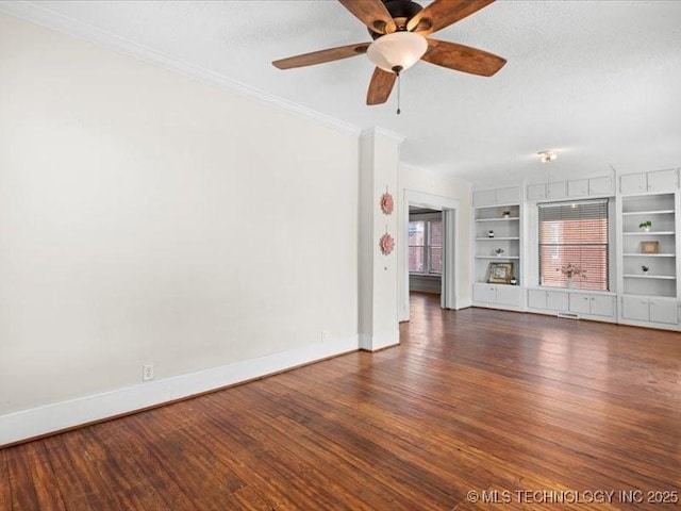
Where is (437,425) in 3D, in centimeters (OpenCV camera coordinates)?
(72, 126, 260)

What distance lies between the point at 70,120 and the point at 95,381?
1.90 m

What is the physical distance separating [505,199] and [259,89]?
627cm

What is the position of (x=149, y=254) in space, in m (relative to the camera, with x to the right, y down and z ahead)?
(-1.55, 0.00, 2.84)

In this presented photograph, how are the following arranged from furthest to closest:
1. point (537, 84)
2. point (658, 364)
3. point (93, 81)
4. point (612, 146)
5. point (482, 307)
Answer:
1. point (482, 307)
2. point (612, 146)
3. point (658, 364)
4. point (537, 84)
5. point (93, 81)

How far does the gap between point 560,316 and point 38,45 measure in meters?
8.32

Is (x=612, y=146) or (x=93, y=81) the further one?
(x=612, y=146)

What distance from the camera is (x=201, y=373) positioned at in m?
3.14

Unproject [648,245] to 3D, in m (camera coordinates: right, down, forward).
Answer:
(5.46, -0.18, 6.22)

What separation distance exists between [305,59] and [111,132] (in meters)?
1.61

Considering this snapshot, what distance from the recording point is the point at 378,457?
2.19 m

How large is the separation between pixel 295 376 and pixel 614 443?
103 inches

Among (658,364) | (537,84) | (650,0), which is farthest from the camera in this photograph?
(658,364)

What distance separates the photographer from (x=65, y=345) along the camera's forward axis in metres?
2.48

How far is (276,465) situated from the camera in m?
2.10

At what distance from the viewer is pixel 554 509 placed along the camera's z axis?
5.77 ft

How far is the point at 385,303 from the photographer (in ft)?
15.3

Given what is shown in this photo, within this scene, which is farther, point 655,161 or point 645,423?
point 655,161

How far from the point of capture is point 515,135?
4.59 metres

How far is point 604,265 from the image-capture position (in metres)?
6.73

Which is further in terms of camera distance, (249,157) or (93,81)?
(249,157)

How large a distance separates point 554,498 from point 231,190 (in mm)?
3247

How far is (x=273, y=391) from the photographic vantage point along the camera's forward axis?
3.21 meters
